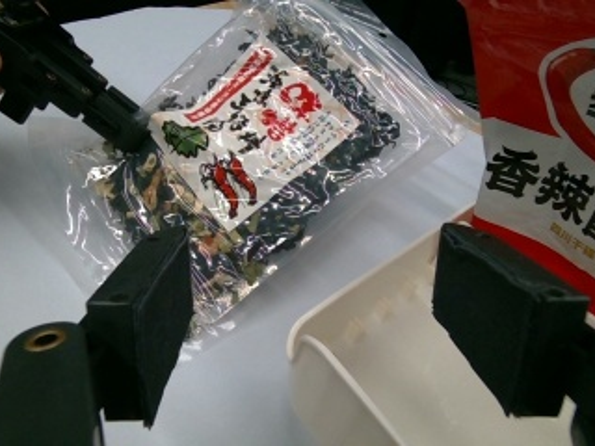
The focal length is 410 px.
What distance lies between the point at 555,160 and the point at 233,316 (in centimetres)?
19.8

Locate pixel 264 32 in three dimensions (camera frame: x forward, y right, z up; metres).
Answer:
(0.285, -0.023, 0.135)

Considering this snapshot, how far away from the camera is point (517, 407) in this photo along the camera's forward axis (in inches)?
3.08

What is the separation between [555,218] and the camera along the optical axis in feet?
0.736

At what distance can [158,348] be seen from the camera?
0.075 metres

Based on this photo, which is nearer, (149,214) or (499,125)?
(499,125)

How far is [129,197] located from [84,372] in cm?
24.4

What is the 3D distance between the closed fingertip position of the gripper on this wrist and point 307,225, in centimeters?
15.3

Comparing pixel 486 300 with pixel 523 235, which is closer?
pixel 486 300

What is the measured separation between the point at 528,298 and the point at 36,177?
13.98 inches

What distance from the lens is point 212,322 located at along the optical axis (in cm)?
23.7

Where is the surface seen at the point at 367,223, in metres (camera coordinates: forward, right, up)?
(0.326, 0.055, -0.001)

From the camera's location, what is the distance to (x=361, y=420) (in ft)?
0.463

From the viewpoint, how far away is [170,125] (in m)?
0.276

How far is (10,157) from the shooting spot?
331mm

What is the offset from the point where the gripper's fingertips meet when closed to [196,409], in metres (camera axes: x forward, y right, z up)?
(0.098, -0.057, -0.092)

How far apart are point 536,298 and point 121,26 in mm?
608

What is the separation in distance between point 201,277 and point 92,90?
6.16 inches

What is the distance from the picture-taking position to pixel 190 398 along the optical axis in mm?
215

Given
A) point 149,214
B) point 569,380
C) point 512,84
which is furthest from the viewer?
point 149,214

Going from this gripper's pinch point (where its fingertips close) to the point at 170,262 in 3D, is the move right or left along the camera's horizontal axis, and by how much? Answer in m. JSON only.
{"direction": "left", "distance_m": 0.029}

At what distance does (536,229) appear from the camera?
0.235 m

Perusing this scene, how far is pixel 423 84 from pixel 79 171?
26.5cm

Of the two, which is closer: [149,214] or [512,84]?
[512,84]

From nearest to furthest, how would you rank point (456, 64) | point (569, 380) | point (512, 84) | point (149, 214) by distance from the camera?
1. point (569, 380)
2. point (512, 84)
3. point (149, 214)
4. point (456, 64)

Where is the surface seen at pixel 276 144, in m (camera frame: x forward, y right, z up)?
(0.269, -0.015, 0.053)

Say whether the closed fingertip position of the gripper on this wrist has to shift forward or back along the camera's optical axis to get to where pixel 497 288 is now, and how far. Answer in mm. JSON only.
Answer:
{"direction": "back", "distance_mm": 31}
